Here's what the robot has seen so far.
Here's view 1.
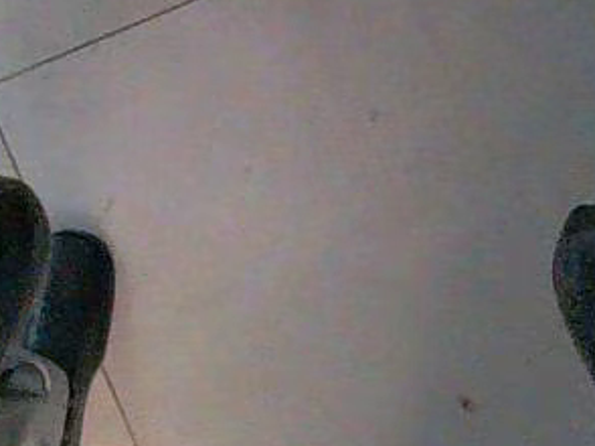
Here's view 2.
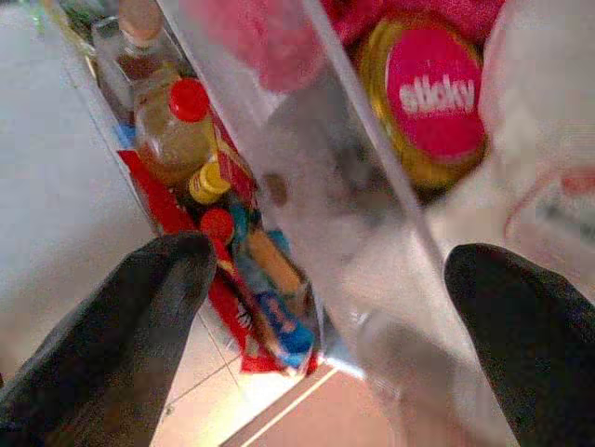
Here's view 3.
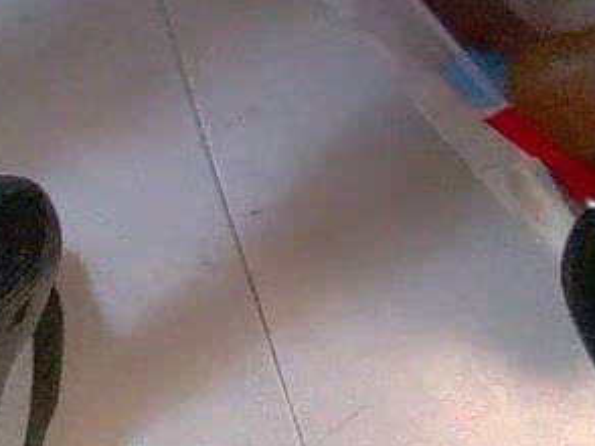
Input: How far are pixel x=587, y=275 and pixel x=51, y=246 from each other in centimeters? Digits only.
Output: 6.5
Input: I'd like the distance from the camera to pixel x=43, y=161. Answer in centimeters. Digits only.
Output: 56.4
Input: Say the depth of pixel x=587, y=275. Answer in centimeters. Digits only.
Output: 10.1
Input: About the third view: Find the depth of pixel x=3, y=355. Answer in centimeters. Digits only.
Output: 8.8
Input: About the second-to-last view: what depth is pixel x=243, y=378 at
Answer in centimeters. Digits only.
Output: 71.2
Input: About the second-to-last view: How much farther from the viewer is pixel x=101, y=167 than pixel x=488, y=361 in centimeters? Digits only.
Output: 54.3
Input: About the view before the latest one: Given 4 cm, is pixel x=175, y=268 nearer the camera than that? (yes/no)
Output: No
